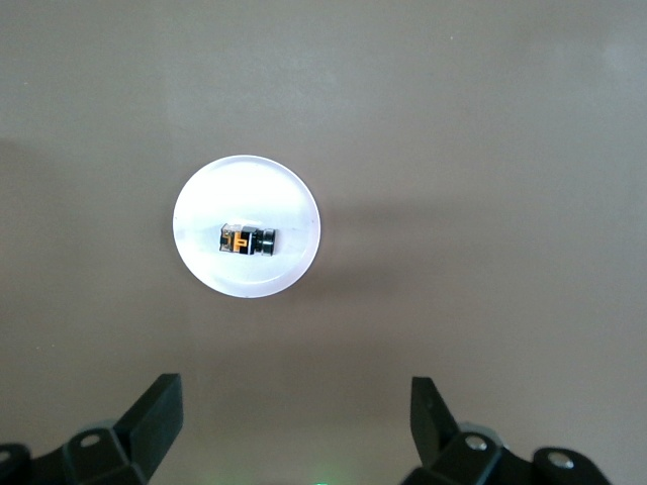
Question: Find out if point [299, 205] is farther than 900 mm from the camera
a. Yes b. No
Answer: b

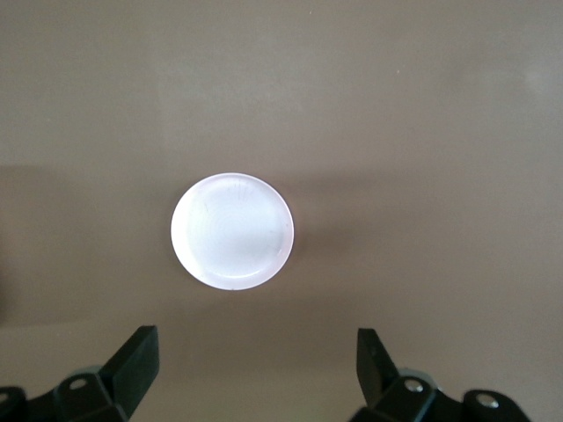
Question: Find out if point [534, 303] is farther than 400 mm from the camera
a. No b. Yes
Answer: b

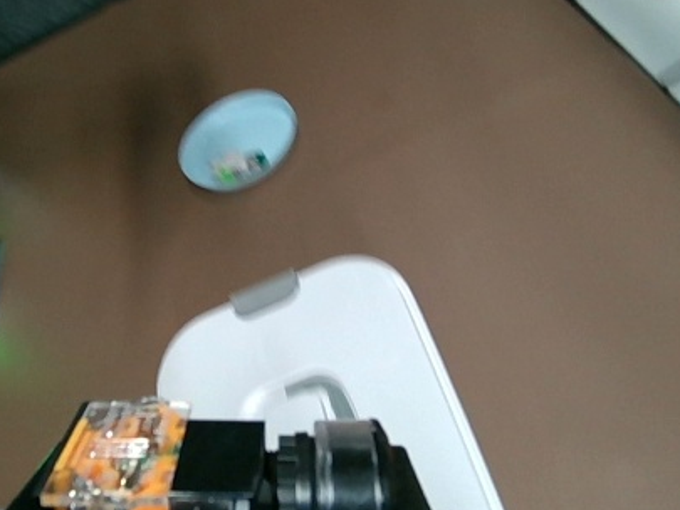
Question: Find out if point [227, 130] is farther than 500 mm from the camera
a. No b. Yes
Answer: b

